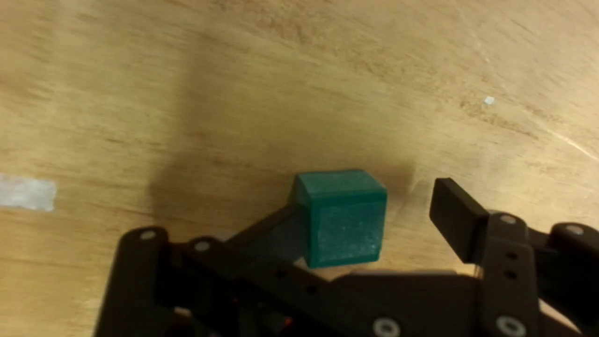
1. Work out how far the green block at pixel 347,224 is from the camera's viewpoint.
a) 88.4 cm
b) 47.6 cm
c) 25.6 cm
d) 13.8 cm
d)
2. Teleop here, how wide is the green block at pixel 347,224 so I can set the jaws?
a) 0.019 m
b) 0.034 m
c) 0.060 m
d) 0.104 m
b)
